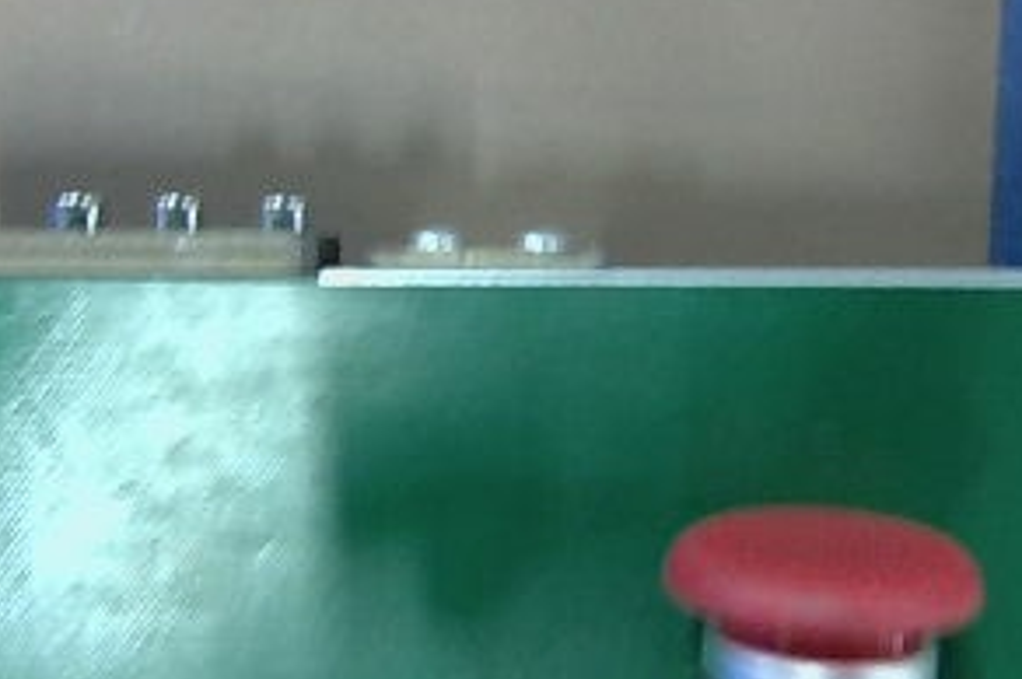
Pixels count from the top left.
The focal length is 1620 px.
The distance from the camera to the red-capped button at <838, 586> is 8.4 in.
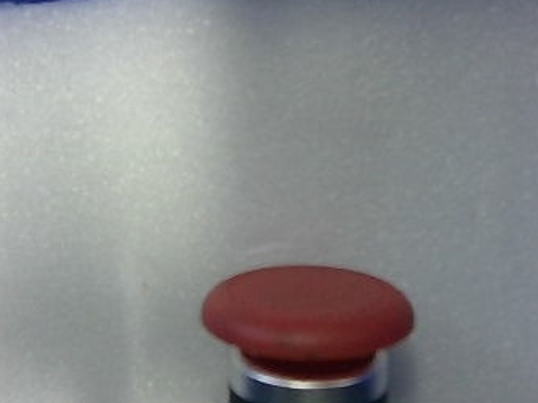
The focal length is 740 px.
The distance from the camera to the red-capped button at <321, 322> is 4.9 in.
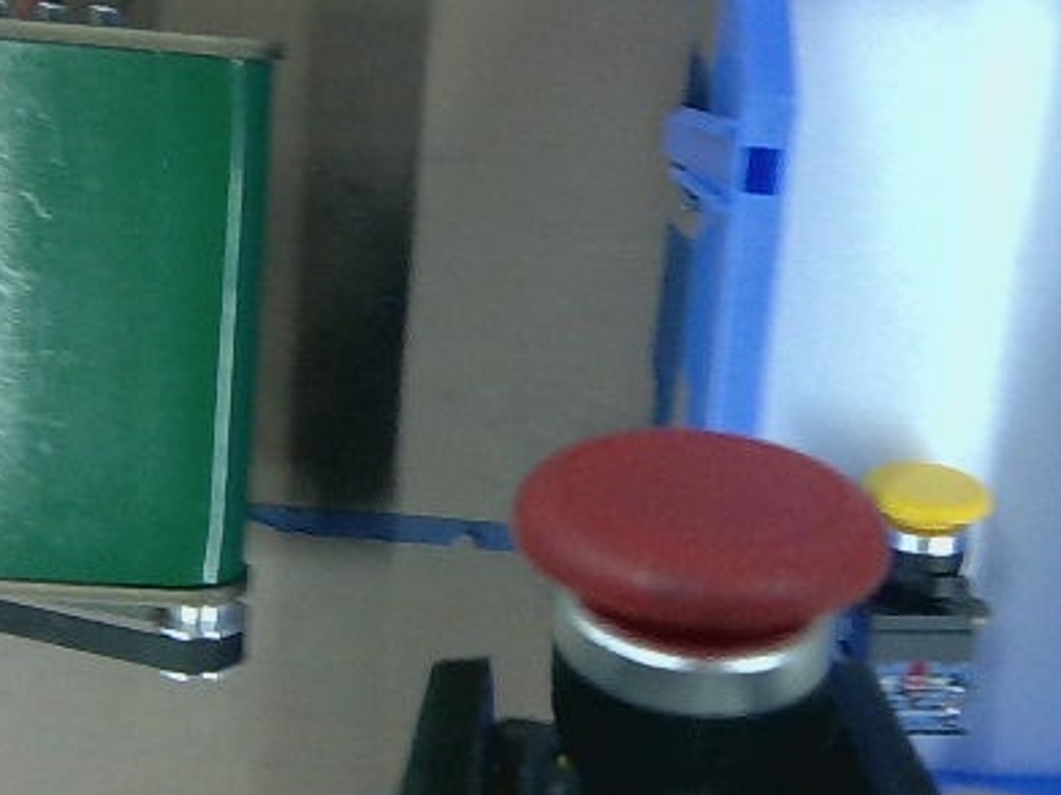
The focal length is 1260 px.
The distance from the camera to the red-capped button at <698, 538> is 5.2 in.
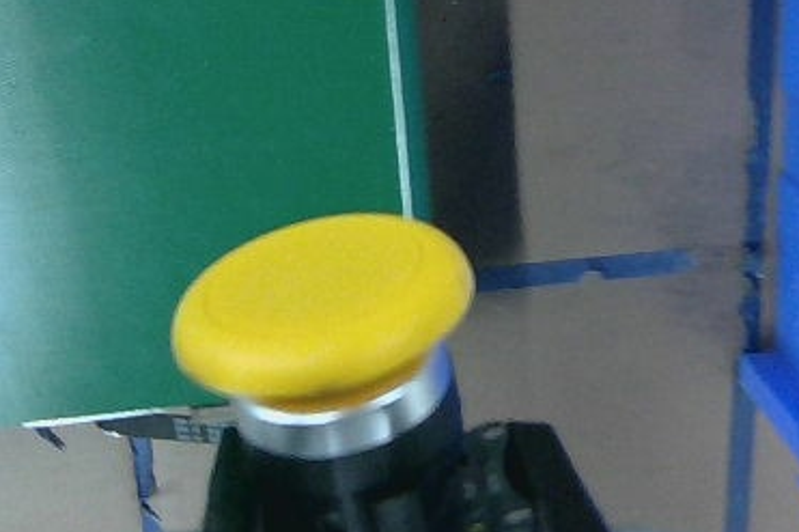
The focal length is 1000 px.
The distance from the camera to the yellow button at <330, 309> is 5.3 in.
